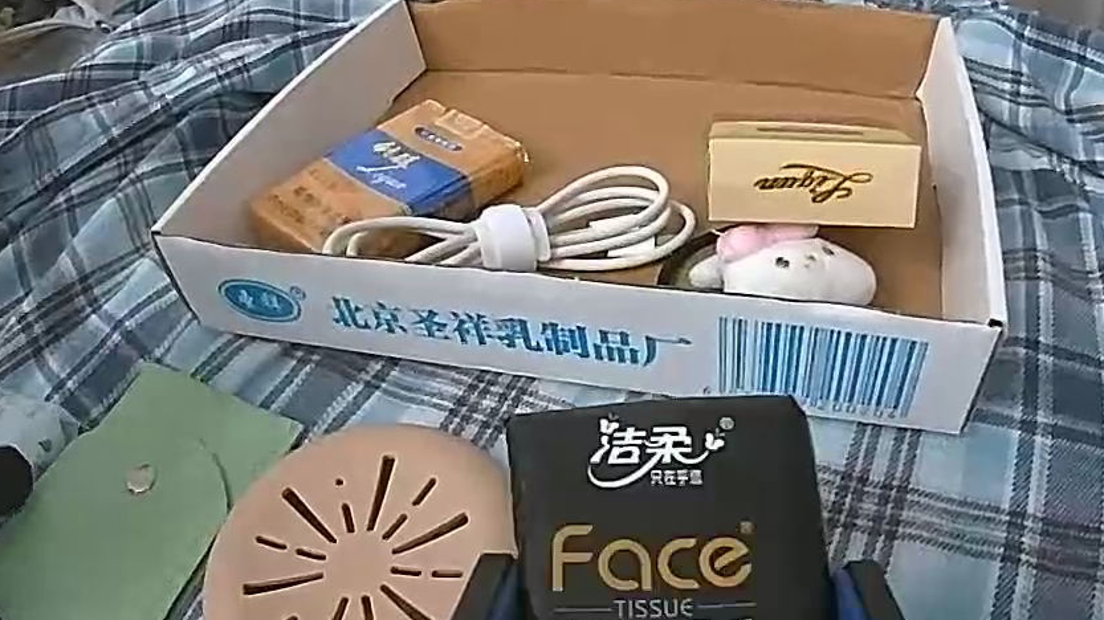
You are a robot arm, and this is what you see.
> Suppose a radar at the camera lens pinged once. Would the echo off the black Face tissue pack arrive after the echo off the small wooden block at (813, 174)?
Options: yes | no
no
> Which would a lidar pulse from the camera bounce back from later: the black Face tissue pack or the small wooden block at (813, 174)?
Options: the black Face tissue pack | the small wooden block
the small wooden block
